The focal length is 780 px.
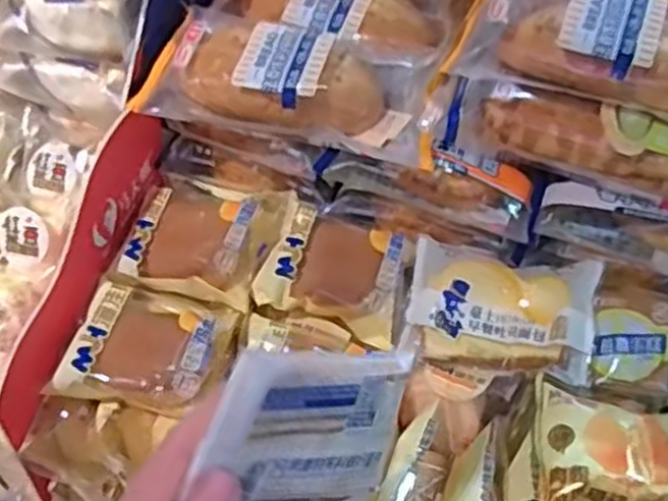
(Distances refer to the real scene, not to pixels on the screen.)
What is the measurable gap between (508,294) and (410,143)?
0.14 metres

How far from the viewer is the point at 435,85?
1.952 feet

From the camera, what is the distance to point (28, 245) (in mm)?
591

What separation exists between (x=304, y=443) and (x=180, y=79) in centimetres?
33.8

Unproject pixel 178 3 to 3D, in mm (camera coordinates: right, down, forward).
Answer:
(-125, -198, 649)

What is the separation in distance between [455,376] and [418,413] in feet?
0.13

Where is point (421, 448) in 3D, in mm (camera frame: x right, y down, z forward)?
(62, 140, 537)

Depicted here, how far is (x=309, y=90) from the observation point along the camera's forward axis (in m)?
0.56

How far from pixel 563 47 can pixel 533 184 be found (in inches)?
4.07

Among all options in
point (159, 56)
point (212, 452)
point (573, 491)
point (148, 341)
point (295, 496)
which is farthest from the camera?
point (159, 56)

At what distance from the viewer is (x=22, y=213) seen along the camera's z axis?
58.9 cm

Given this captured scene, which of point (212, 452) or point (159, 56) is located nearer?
point (212, 452)

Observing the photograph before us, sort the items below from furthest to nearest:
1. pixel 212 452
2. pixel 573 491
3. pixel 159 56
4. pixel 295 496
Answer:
1. pixel 159 56
2. pixel 573 491
3. pixel 295 496
4. pixel 212 452

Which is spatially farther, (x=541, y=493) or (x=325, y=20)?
(x=325, y=20)

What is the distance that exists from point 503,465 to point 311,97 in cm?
29.2

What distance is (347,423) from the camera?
37.8cm

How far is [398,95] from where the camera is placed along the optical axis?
0.60 m

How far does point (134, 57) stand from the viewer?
0.59 m

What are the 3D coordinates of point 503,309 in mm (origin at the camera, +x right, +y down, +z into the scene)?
(127, 45, 577)

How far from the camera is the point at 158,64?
612 millimetres

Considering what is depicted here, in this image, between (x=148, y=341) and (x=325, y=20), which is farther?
(x=325, y=20)

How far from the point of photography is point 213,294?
59.5 centimetres

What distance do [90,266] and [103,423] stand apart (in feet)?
0.38
